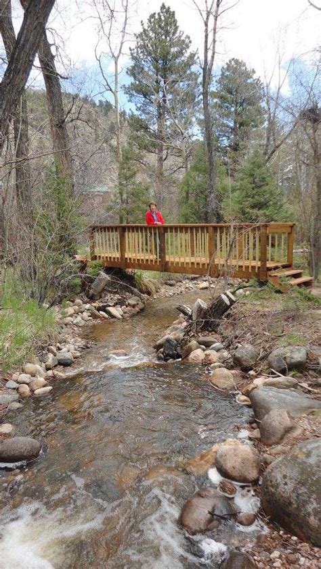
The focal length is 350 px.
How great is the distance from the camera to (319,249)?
291 inches

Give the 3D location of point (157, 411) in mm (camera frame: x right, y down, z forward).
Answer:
(-31, 1291, 3588)

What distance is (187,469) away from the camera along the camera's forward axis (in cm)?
270

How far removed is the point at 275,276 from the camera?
6.26 m

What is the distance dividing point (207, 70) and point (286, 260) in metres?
9.14

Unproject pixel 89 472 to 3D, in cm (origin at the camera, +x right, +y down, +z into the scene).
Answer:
(-55, 145, 272)

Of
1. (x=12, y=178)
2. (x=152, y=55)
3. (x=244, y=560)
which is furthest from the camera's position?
(x=152, y=55)

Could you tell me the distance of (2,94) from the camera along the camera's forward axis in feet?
10.0

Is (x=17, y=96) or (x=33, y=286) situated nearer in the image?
(x=17, y=96)

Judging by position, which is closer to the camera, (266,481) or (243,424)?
(266,481)

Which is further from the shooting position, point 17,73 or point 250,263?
point 250,263

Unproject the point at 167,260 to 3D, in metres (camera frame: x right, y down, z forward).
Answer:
(0.16, -0.53, 7.78)

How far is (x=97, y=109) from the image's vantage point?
1761 cm

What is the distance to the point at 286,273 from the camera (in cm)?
637

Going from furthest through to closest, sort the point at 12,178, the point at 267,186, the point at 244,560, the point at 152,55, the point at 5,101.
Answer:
the point at 152,55 → the point at 267,186 → the point at 12,178 → the point at 5,101 → the point at 244,560

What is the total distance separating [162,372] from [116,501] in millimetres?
2263

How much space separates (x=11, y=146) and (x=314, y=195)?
5731 millimetres

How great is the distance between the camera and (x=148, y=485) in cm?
257

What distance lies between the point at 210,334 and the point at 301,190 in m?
4.81

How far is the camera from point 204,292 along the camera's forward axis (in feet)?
31.9

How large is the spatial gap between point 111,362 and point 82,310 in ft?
9.49

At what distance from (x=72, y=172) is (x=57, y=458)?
22.4ft

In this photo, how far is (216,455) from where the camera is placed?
270 centimetres
